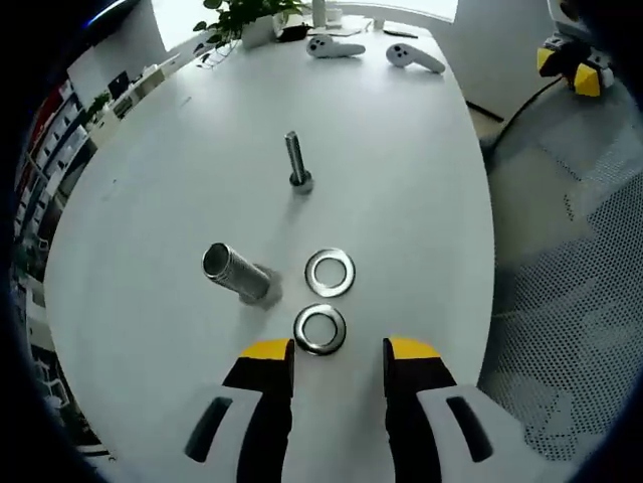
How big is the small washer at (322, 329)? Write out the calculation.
Actual size ≈ 3.7 cm
Endpoints: (293, 329), (346, 329)
Size in the image = 346 − 293 = 53 px
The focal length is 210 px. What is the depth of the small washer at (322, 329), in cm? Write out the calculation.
Depth = focal length × actual size ÷ size in the image = 210 × 3.7 ÷ 53 = 14.7 cm
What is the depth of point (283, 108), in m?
0.25
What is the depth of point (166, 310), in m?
0.14
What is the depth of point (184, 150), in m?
0.23
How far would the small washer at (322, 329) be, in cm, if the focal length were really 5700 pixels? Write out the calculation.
Depth = focal length × actual size ÷ size in the image = 5700 × 3.7 ÷ 53 = 397.9 cm
